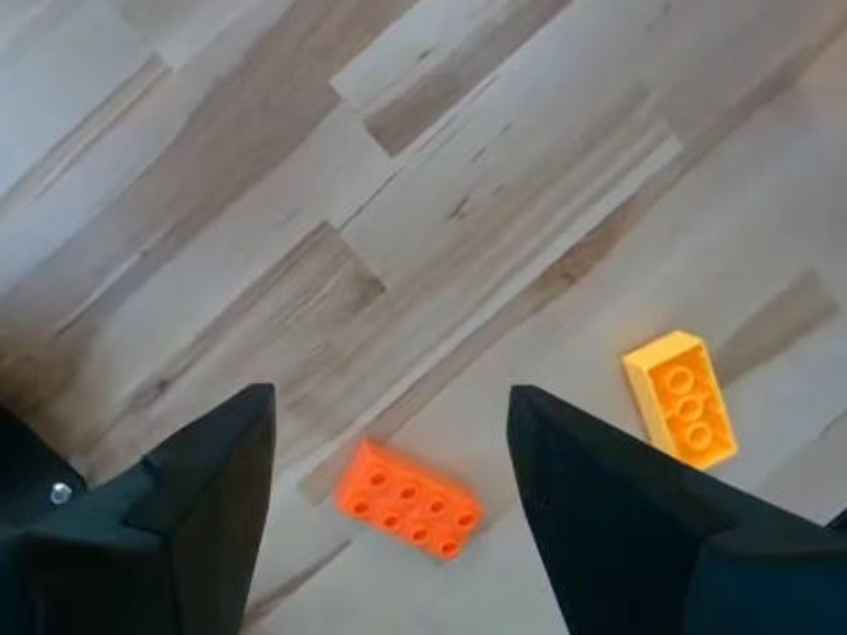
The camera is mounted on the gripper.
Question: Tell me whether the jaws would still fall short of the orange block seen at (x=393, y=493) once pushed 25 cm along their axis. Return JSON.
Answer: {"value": false}

